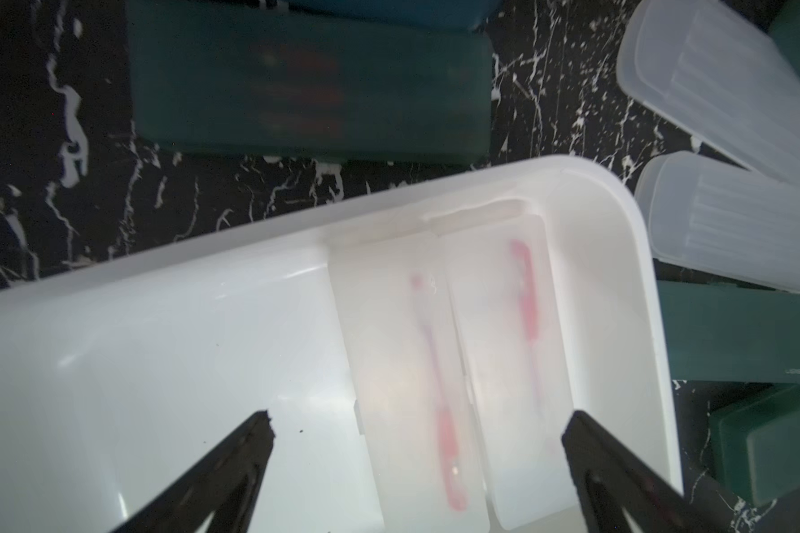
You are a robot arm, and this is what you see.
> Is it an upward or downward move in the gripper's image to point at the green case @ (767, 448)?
down
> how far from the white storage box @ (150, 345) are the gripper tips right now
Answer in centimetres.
17.4
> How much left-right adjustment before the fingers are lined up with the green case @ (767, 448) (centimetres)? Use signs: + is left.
-27.5
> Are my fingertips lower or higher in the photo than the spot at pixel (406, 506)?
higher
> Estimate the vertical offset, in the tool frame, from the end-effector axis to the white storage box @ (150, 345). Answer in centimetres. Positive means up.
-3.3
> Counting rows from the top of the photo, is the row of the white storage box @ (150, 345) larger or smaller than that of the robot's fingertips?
smaller
